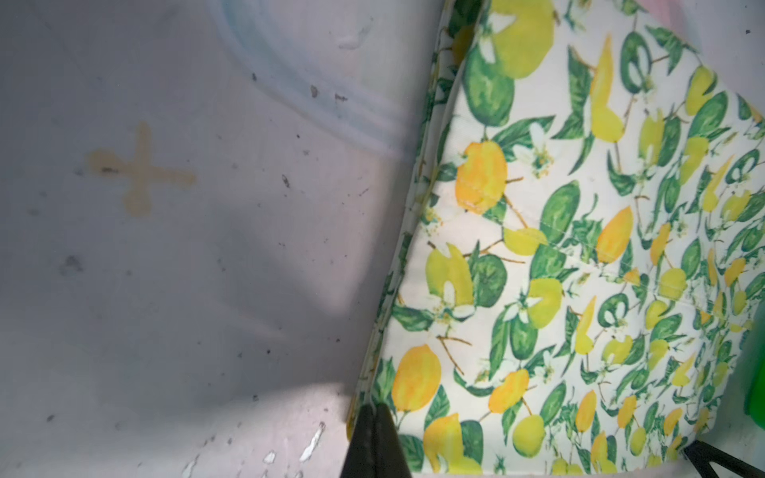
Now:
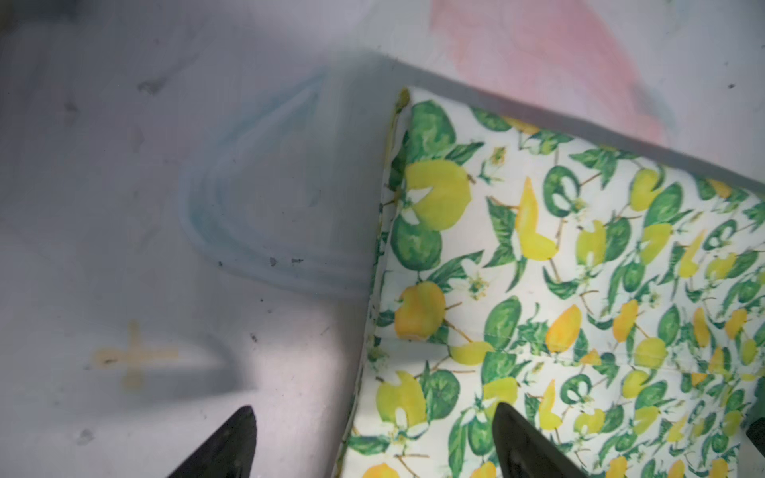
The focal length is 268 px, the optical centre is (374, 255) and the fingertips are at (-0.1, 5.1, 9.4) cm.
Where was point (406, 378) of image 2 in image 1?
[455, 253]
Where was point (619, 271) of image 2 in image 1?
[664, 183]
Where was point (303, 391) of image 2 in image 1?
[335, 260]
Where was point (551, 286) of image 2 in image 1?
[612, 177]
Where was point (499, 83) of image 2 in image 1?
out of view
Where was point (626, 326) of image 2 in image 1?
[658, 252]
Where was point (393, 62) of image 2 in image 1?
out of view
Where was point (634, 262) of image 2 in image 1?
[674, 177]
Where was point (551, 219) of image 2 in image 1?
[623, 93]
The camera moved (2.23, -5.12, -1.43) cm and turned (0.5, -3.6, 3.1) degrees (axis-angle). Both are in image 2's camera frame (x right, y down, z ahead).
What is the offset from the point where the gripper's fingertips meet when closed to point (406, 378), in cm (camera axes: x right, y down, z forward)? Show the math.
Match in image 1: (455, 253)
Lens distortion: small
With the camera's turn undone = (455, 253) rotated by (-0.5, 3.6, -3.1) degrees = (474, 250)
Disparity in y = 250 - 378 = -128 px
Pixels from centre = 250 - 255 = -5 px
Depth = (focal length * move down - pixels from centre * move ahead) / disparity = (268 * (-5.12) - (-5) * (-1.43)) / (-128) = (-1372.16 - 7.15) / (-128) = -1379.31 / (-128) = 10.8 cm
Right of the camera: about 1.3 cm
Down from the camera: about 4.6 cm
From the fingertips = (right, down, depth) - fingertips = (1.3, 4.6, 10.8) - (-0.1, 5.1, 9.4) = (1.4, -0.5, 1.4) cm
Would closing now pinch that exact spot? maybe
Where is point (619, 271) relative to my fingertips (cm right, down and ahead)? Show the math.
Match in image 1: (664, 183)
Lens distortion: small
With the camera's turn undone = (664, 183) rotated by (-0.5, 3.6, -3.1) degrees = (698, 163)
Disparity in y = 163 - 271 = -108 px
Pixels from centre = 163 - 255 = -92 px
Depth = (focal length * move down - pixels from centre * move ahead) / disparity = (268 * (-5.12) - (-92) * (-1.43)) / (-108) = (-1372.16 - 131.56) / (-108) = -1503.72 / (-108) = 13.9 cm
Right of the camera: about 12.8 cm
Down from the camera: about 0.7 cm
From the fingertips = (right, down, depth) - fingertips = (12.8, 0.7, 13.9) - (-0.1, 5.1, 9.4) = (12.9, -4.4, 4.5) cm
Would closing now pinch that exact spot? no
